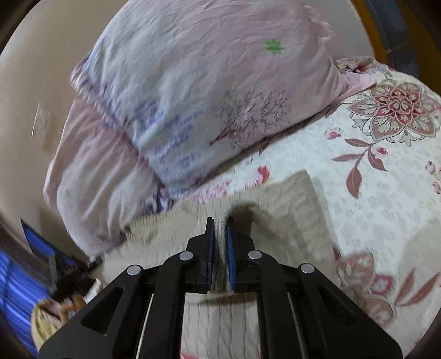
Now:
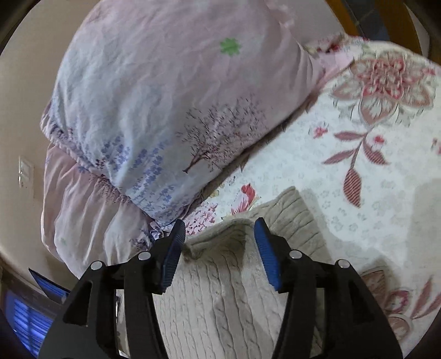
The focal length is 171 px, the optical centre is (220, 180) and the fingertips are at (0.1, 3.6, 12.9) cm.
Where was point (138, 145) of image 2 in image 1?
[172, 111]
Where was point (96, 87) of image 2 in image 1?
[144, 50]
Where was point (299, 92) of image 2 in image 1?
[323, 99]
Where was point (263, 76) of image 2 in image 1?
[296, 78]
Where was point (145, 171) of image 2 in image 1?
[172, 136]
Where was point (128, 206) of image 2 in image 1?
[143, 168]
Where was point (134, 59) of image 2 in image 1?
[188, 35]
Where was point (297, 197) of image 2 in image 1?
[308, 178]
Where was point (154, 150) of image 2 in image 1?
[187, 118]
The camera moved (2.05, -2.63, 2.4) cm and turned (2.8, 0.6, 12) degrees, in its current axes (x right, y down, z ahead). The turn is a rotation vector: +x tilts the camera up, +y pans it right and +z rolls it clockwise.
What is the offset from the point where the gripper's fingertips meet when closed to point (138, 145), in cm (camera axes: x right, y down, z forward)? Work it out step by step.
Same point in image 1: (172, 111)
Lens distortion: too large to triangulate
Depth ≈ 20.6 cm
Right of the camera ≈ -11.0 cm
Down from the camera ≈ -4.6 cm
Offset = (right, down, depth) - fingertips = (-11.0, -4.6, 20.6) - (0.1, 3.6, 12.9) = (-11.1, -8.2, 7.7) cm
Would closing now pinch that exact spot? no
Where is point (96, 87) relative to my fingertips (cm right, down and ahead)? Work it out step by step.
Same point in image 1: (144, 50)
Lens distortion: too large to triangulate
Depth ≈ 15.9 cm
Right of the camera ≈ -16.9 cm
Down from the camera ≈ -12.6 cm
Offset = (right, down, depth) - fingertips = (-16.9, -12.6, 15.9) - (0.1, 3.6, 12.9) = (-17.0, -16.2, 3.0) cm
Would closing now pinch that exact spot? no
